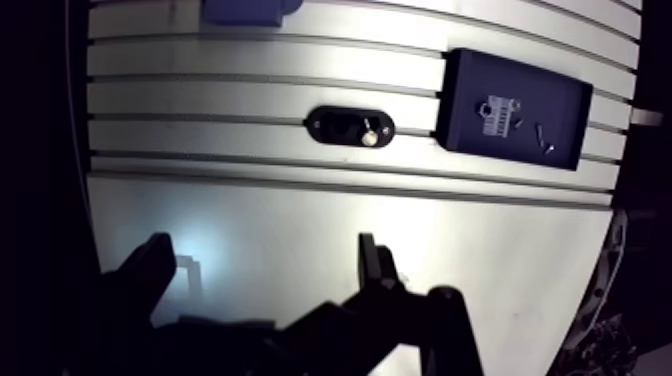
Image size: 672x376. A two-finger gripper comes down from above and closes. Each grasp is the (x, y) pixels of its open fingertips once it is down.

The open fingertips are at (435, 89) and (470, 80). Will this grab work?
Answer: Yes

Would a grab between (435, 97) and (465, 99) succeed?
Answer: Yes

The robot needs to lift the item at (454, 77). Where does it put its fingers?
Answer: [[436, 95], [465, 100]]

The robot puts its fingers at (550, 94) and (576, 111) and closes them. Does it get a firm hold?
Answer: No

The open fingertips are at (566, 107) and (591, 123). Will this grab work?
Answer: Yes

